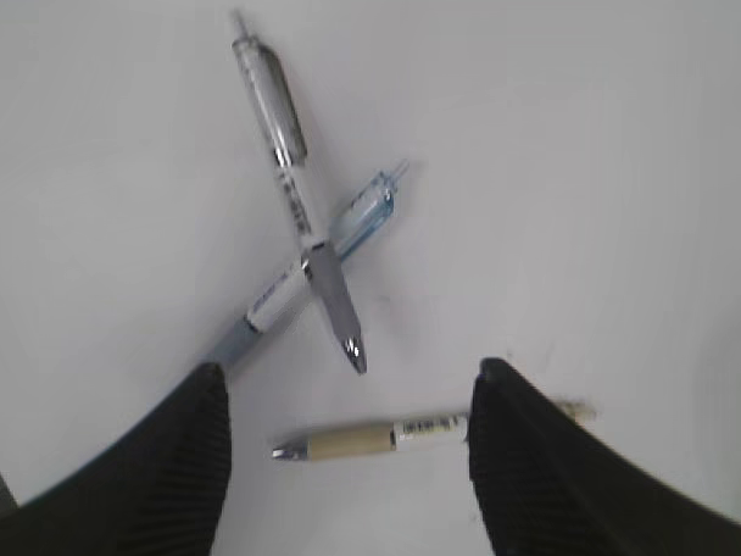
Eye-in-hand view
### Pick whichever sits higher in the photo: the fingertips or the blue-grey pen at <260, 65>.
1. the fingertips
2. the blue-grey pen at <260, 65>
2

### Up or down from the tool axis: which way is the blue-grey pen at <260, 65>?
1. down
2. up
2

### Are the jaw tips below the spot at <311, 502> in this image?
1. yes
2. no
2

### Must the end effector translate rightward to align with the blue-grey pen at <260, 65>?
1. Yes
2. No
2

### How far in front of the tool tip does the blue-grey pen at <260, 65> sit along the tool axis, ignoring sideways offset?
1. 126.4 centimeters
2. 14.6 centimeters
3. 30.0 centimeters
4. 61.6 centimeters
2

